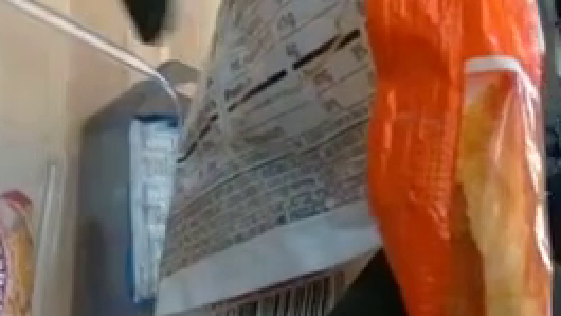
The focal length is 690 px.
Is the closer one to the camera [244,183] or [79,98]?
[244,183]

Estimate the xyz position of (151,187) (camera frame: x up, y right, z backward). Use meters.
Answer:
(-0.020, -0.084, -0.475)

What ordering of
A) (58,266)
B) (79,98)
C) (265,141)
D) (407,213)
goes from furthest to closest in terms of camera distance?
(79,98)
(58,266)
(265,141)
(407,213)

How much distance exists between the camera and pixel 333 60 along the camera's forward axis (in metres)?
0.105

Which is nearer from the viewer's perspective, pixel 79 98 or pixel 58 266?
pixel 58 266

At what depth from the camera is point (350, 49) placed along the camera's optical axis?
0.102m

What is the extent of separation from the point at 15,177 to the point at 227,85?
0.356 m

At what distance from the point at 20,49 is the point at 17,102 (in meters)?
0.038

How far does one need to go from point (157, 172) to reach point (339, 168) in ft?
1.278

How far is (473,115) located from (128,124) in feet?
1.352

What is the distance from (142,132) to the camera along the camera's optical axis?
478mm

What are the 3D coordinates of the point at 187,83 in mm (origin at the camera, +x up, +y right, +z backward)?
(52, -63, -493)

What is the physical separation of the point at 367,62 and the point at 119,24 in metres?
0.484

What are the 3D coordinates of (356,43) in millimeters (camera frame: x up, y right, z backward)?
(17, 11, -101)

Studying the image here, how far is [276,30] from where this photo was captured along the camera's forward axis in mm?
116

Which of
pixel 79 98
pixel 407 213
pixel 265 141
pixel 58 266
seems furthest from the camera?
pixel 79 98

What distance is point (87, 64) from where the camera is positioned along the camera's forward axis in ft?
1.699

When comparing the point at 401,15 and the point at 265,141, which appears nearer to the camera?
the point at 401,15

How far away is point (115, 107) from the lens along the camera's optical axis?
0.481 metres

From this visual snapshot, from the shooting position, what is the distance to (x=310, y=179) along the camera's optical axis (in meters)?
0.109

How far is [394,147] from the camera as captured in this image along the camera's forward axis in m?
0.083

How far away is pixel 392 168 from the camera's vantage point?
83mm
